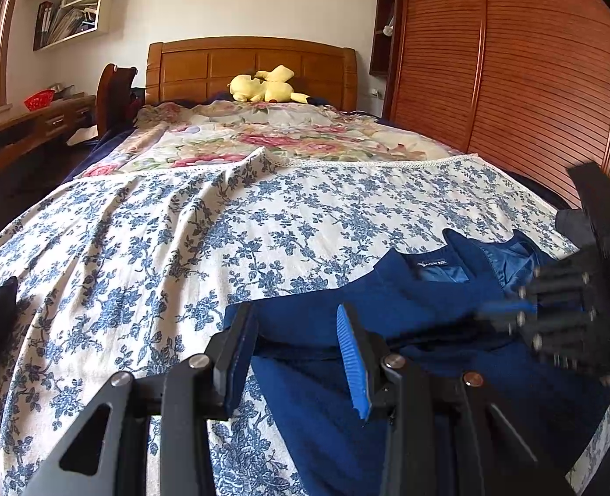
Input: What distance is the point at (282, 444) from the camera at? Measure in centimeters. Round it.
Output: Approximately 14 cm.
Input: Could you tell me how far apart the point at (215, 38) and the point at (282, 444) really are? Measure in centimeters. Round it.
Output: Somewhere around 193 cm.
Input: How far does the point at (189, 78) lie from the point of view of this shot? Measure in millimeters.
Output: It's roughly 1324 mm from the lens.
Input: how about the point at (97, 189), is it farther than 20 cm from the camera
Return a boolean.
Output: True
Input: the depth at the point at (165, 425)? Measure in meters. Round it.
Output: Close to 0.05 m.
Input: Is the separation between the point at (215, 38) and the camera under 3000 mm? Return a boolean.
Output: True
